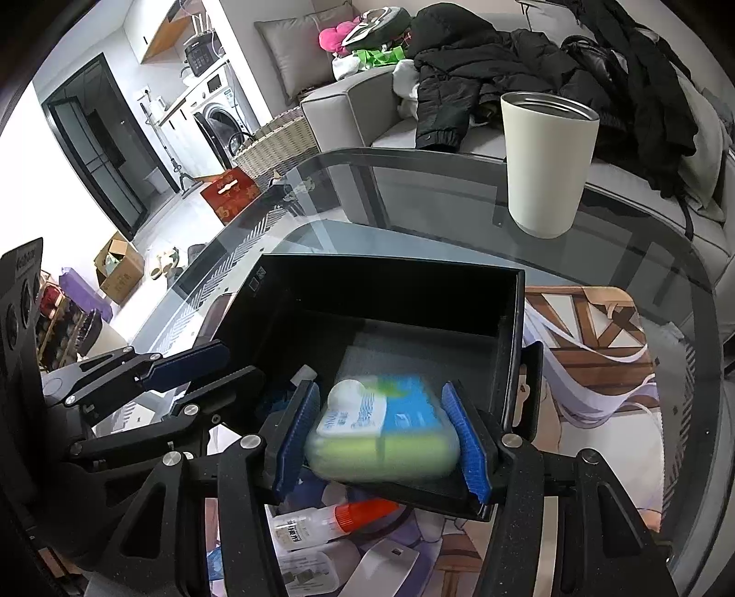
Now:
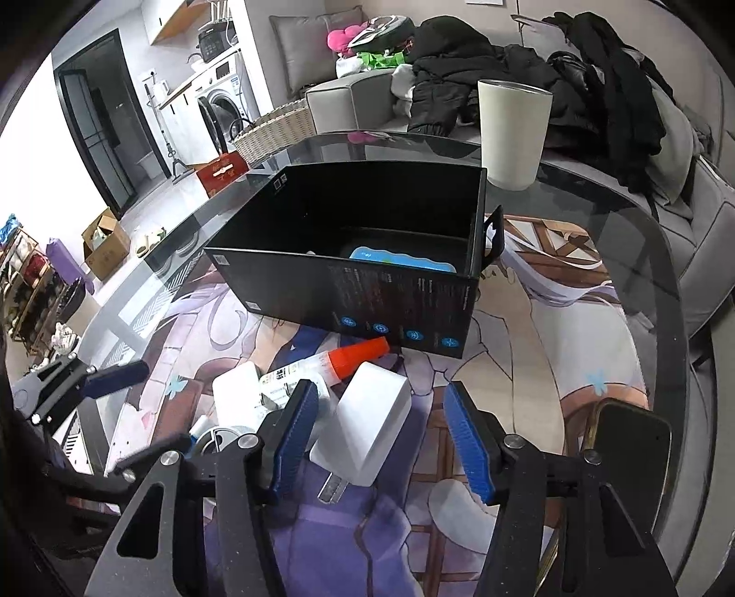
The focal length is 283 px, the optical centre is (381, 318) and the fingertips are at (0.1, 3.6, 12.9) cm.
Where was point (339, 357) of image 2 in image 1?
[346, 515]
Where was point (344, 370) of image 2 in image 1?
[350, 528]
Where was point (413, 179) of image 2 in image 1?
[428, 284]
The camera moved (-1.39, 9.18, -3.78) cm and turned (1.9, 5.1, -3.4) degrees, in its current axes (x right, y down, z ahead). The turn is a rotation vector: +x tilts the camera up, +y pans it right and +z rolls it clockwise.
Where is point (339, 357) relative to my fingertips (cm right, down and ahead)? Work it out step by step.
Match in image 1: (346, 515)
Lens distortion: too large to triangulate
Depth by eye: about 16.1 cm
Right of the camera = (x - centre x) * depth / focal length = (339 - 381) * 16.1 / 283 = -2.4 cm
Down from the camera = (y - centre y) * depth / focal length = (357 - 318) * 16.1 / 283 = 2.2 cm
From the fingertips = (right, down, depth) - fingertips = (-2.4, 2.2, 16.1) - (0.1, 3.6, 12.9) = (-2.5, -1.4, 3.2) cm
Between the fingers? no
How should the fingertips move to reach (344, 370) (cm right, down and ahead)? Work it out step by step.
Match in image 1: (350, 528)
Lens distortion: too large to triangulate
Depth by eye: about 15.9 cm
Right of the camera = (x - centre x) * depth / focal length = (344 - 381) * 15.9 / 283 = -2.1 cm
Down from the camera = (y - centre y) * depth / focal length = (370 - 318) * 15.9 / 283 = 2.9 cm
From the fingertips = (right, down, depth) - fingertips = (-2.1, 2.9, 15.9) - (0.1, 3.6, 12.9) = (-2.2, -0.7, 3.0) cm
Between the fingers? no
